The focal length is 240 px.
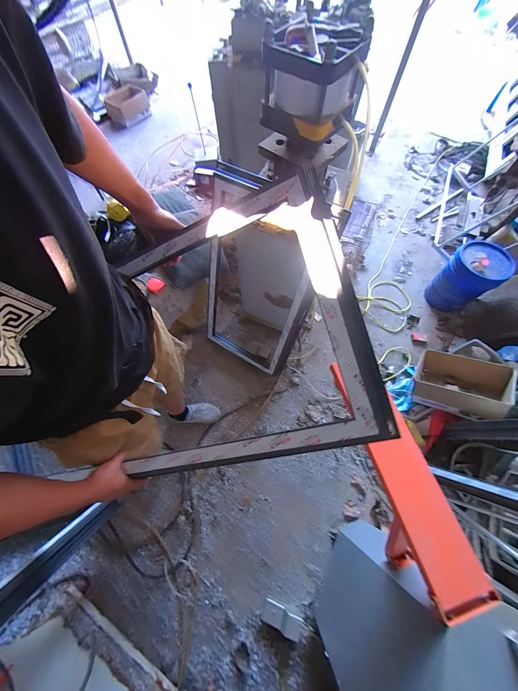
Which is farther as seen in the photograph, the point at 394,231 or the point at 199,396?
the point at 394,231

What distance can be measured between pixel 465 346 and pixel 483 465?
2.026ft

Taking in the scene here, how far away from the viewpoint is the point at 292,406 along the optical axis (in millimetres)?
1459

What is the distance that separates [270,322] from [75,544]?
4.326ft

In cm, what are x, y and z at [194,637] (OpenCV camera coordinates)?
(-28.2, 128.1, 106.7)

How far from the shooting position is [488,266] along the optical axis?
1.420 m

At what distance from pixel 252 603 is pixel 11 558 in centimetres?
120.0

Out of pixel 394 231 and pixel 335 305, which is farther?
pixel 394 231

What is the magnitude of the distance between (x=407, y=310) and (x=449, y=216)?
1126mm

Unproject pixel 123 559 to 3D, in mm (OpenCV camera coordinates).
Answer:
(-650, 1024, 1167)

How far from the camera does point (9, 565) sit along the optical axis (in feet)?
3.876

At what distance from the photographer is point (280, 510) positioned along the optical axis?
124.4 cm

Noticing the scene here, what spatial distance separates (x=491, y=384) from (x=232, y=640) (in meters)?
1.755

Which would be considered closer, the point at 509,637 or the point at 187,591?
the point at 509,637

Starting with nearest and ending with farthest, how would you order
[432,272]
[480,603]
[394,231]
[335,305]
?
[335,305], [480,603], [432,272], [394,231]

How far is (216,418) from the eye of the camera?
1375 mm

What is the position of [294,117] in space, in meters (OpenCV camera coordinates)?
(0.102, -0.657, 0.702)

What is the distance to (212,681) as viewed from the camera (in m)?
1.022

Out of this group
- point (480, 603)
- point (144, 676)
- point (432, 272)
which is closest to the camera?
point (480, 603)

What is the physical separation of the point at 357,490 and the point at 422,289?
57.96 inches

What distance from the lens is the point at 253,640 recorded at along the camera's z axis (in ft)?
3.475

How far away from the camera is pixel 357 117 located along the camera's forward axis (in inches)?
80.14

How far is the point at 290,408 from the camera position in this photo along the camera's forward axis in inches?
57.26
